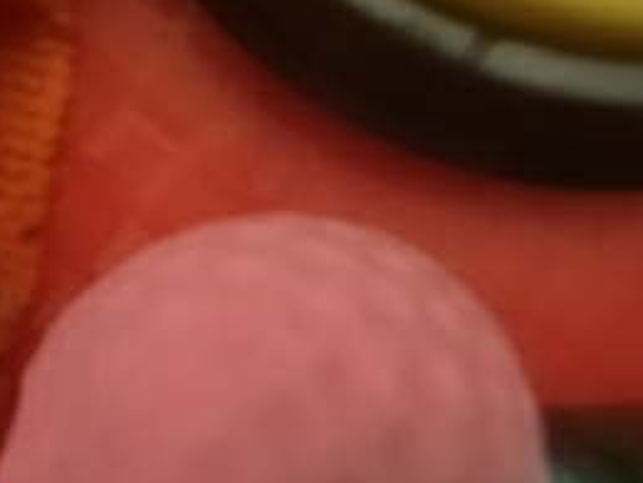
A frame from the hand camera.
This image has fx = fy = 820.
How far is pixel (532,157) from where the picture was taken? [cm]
7.1
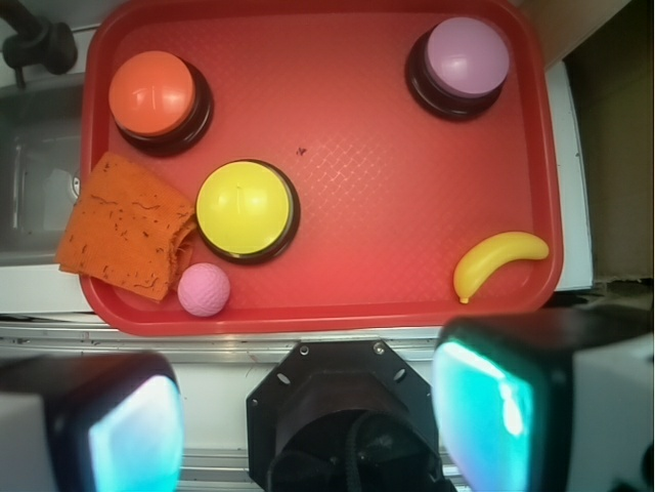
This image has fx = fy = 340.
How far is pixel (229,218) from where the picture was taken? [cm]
25.1
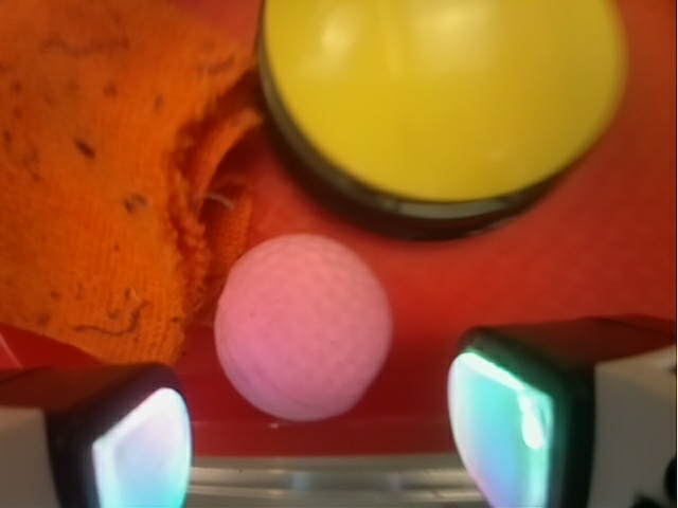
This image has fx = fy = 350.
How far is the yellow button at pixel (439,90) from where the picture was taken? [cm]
6.4
